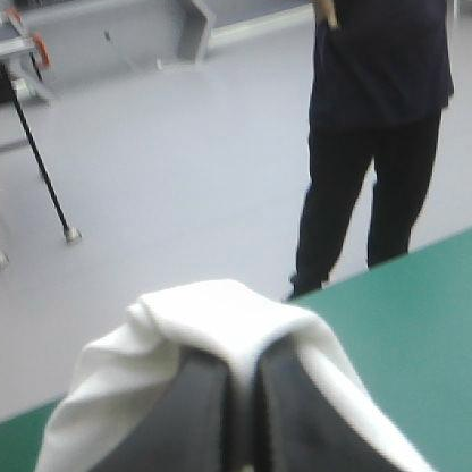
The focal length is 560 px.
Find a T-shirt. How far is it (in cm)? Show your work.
Position in the image: (382, 66)
Endpoints: (314, 51), (446, 44)
Apparent span = √((446 − 314)² + (51 − 44)²) = 132 px
Actual span ≈ 33.7 cm
Distance = focal length × actual span / apparent span = 560 × 33.7 / 132 = 143.0 cm
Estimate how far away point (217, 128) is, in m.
3.616
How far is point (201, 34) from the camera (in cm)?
494.3
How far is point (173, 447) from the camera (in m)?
0.073
